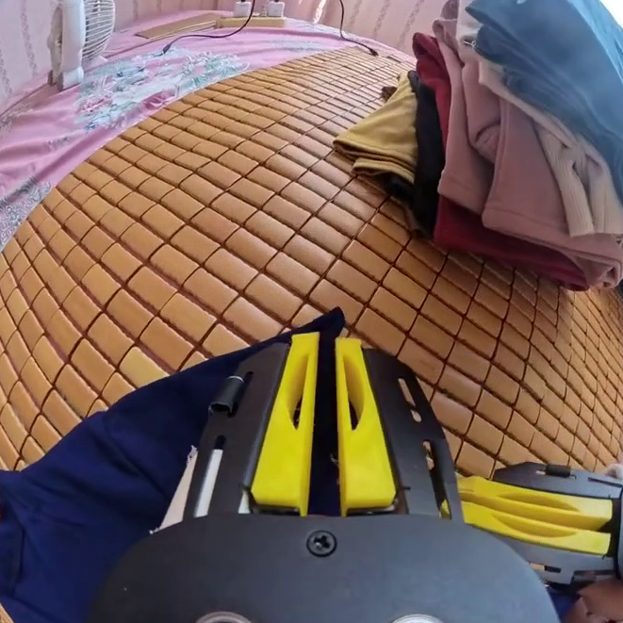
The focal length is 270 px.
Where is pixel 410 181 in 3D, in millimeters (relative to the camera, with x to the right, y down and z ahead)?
(95, -131, 235)

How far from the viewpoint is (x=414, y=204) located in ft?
0.76

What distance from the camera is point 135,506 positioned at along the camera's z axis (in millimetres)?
108

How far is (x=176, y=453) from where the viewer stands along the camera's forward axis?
127 millimetres

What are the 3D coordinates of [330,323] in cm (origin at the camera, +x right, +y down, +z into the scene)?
(1.3, 0.8, 17.8)

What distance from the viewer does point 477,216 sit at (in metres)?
0.20

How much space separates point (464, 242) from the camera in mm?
216

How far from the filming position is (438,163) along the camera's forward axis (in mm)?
217

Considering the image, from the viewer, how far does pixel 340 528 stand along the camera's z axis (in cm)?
4.4

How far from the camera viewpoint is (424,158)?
226 mm

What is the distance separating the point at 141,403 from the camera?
13.1cm

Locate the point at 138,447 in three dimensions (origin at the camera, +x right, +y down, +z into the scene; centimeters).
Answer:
(-10.1, 7.5, 12.1)
